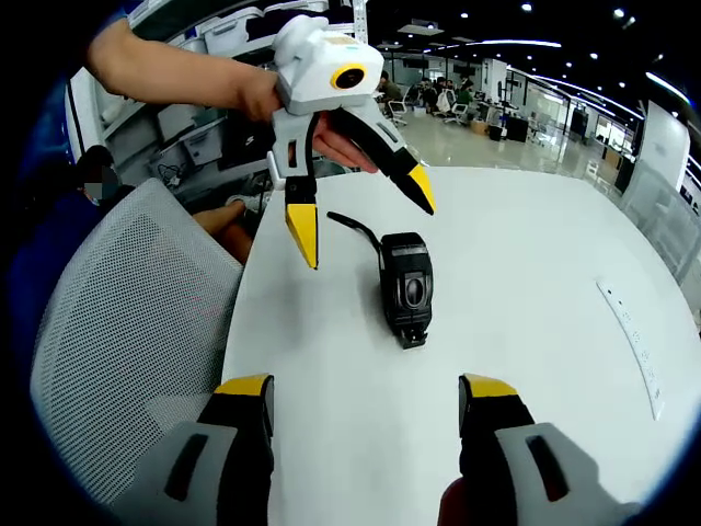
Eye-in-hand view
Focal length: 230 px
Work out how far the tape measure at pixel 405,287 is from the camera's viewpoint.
20.1 centimeters.
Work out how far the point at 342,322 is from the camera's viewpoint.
25.1 centimeters.
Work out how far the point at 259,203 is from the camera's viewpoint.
89.1 centimeters.
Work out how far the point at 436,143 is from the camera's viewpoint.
309.5 centimeters.
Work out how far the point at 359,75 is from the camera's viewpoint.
12.5 centimeters.
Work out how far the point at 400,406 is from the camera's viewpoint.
18.3 centimeters.
